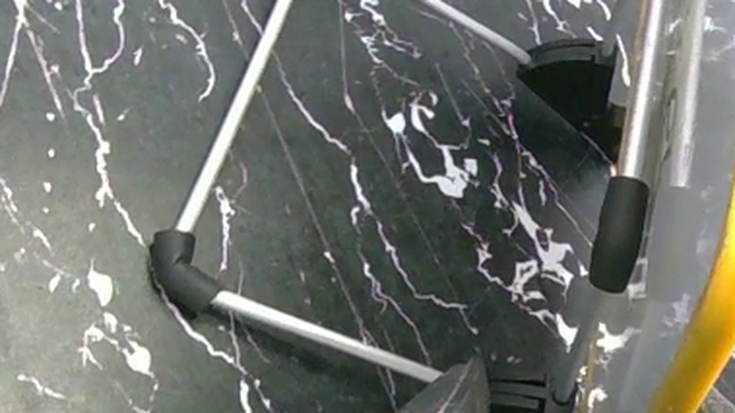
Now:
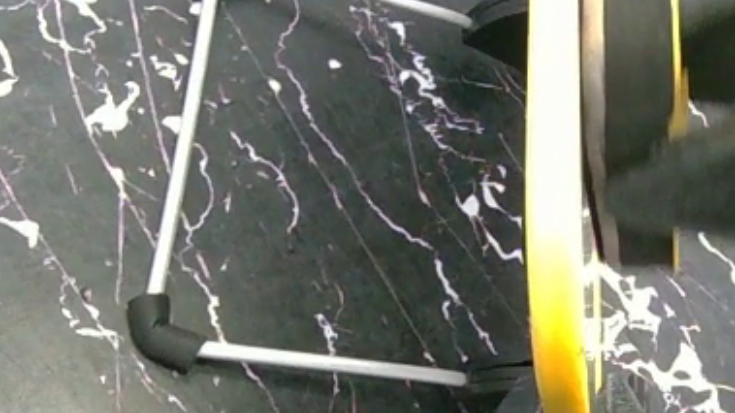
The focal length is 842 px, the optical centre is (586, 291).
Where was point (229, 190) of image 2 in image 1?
[142, 45]
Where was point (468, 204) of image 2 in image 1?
[394, 120]
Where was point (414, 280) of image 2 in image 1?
[325, 179]
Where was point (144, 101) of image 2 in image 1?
out of view
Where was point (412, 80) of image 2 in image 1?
out of view
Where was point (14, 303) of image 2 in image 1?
out of view
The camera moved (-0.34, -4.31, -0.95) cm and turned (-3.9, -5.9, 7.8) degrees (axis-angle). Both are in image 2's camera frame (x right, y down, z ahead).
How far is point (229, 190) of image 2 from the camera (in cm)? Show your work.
Same point in image 1: (142, 45)
Lens distortion: small
Without the rotation = (142, 45) rotated by (3.9, 5.9, -7.8) degrees = (208, 51)
Parallax in y = 51 - 190 = -139 px
Pixels from centre = 51 - 291 = -240 px
Depth = (focal length · move down - pixels from centre · move ahead) / parallax = (842 · (-4.31) - (-240) · (-0.95)) / (-139) = (-3629.02 - 228) / (-139) = -3857.02 / (-139) = 27.7 cm
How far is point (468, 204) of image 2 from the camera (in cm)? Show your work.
Same point in image 1: (394, 120)
Lens distortion: small
Without the rotation = (394, 120) rotated by (3.9, 5.9, -7.8) degrees = (456, 85)
Parallax in y = 85 - 204 = -119 px
Pixels from centre = 85 - 291 = -206 px
Depth = (focal length · move down - pixels from centre · move ahead) / parallax = (842 · (-4.31) - (-206) · (-0.95)) / (-119) = (-3629.02 - 195.7) / (-119) = -3824.72 / (-119) = 32.1 cm
